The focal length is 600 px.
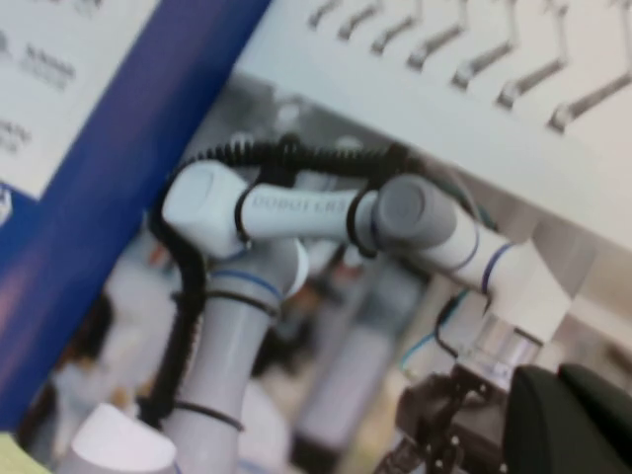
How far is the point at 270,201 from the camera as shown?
0.500 feet

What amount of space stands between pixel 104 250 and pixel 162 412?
0.047 metres

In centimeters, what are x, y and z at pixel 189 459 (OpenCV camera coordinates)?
(-3.1, 5.1, 14.7)

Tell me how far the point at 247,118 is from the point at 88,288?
2.56 inches

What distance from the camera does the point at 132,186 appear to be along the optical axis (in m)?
0.163

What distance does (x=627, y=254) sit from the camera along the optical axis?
0.504ft

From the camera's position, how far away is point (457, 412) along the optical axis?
0.478 feet

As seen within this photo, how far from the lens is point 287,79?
17.1 cm

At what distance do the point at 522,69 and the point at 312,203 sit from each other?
2.73 inches

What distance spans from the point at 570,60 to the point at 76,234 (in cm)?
13.8

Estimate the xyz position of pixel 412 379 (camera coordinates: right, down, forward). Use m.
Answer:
(0.025, 0.033, 0.155)

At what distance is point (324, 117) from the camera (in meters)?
0.168

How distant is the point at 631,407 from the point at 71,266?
132 millimetres

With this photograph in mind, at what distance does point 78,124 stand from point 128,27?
0.090 ft

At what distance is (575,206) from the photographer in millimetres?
157

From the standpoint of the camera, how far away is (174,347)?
0.540ft

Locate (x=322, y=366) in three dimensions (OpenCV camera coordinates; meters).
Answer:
(0.002, 0.031, 0.158)

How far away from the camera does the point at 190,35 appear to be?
15.9 cm
